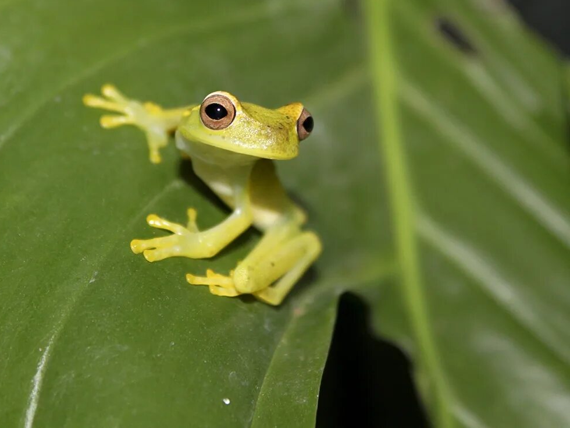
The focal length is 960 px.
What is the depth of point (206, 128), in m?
0.084
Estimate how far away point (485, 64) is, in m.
0.117
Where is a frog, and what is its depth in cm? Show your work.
Position in the image: (235, 180)
Endpoints: (110, 84), (292, 287)
Apparent span = √((292 - 110)² + (287 - 84)²) = 273 px
True span ≈ 2.5 cm
Distance = focal length · true span / apparent span = 960 · 2.5 / 273 = 8.8 cm
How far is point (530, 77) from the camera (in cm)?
11.8
